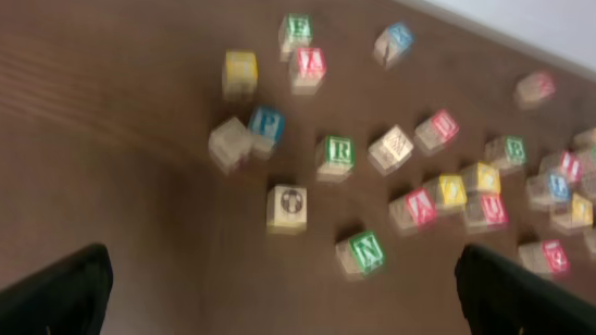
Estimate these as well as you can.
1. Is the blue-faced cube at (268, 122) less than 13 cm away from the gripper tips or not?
Nope.
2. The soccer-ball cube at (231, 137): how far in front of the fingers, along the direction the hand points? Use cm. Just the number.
21.8
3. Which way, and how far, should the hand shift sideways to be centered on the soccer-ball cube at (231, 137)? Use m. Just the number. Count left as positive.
0.045
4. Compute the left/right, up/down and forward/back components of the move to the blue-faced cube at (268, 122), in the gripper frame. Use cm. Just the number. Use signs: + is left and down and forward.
1.3, 6.2, 24.0
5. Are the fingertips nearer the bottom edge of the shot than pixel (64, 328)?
Nope.
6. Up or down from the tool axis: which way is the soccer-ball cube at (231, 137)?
down
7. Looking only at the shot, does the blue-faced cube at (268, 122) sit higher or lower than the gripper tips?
Higher.
